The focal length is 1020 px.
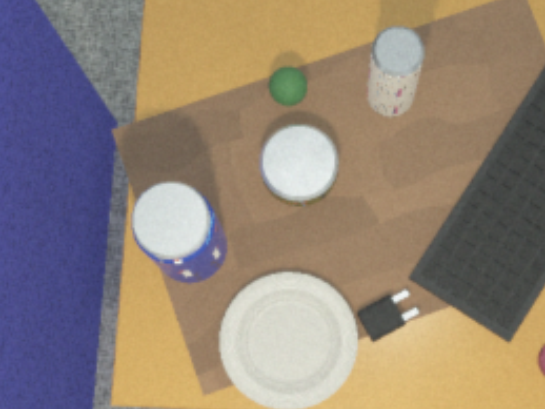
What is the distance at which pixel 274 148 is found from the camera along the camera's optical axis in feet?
3.629

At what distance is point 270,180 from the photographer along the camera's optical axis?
1.099m

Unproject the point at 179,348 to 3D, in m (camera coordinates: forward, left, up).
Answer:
(1.098, 0.100, -0.155)

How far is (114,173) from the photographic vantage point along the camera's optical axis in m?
1.893

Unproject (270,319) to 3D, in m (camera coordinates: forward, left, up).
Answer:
(1.096, 0.003, -0.124)

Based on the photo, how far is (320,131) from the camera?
1.110 meters

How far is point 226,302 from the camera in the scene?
1.107 metres

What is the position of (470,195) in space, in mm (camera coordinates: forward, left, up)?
(1105, -216, 11)

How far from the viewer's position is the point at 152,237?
3.197 feet

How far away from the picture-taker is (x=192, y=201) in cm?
98.0

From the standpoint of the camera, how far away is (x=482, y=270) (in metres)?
1.085

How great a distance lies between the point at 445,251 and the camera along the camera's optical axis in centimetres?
108.9
